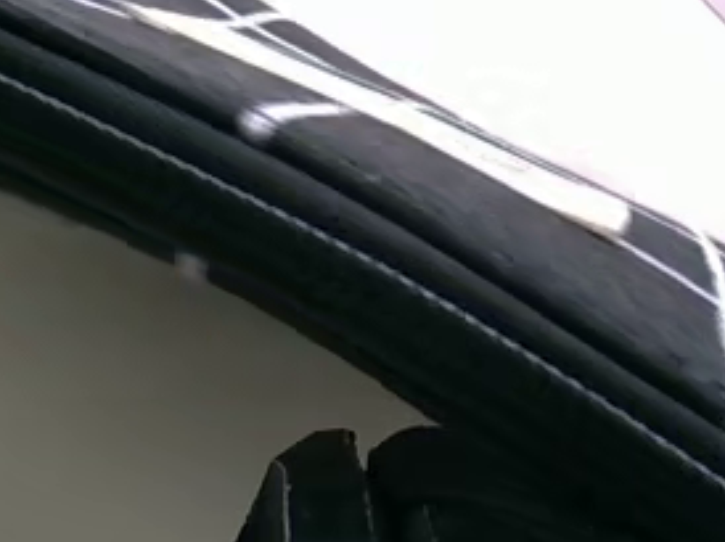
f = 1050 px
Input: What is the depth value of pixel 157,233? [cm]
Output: Around 7.2 cm.
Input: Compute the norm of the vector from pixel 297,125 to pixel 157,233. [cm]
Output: About 1.3 cm, straight-line.
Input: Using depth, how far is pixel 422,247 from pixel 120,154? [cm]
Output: It comes to 2.1 cm.
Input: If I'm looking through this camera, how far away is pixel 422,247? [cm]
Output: Roughly 7.0 cm from the viewpoint.
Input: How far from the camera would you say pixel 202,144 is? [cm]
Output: It's about 7.1 cm away.
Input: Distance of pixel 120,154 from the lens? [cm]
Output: I'd estimate 7.1 cm.
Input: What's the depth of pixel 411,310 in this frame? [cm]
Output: 6.8 cm from the camera.
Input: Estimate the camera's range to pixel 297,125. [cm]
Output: Around 7.5 cm.
